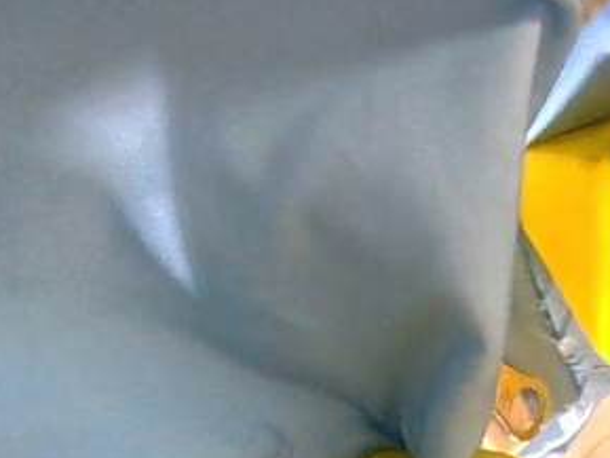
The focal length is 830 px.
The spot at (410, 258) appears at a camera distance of 3.4 inches.
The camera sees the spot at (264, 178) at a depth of 3.3 inches.
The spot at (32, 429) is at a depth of 3.0 inches.
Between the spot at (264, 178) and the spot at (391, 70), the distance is 0.7 inches.
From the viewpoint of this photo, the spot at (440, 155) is 3.4 inches away.
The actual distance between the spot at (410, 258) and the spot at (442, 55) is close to 0.9 inches.
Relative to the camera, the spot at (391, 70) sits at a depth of 3.4 inches.
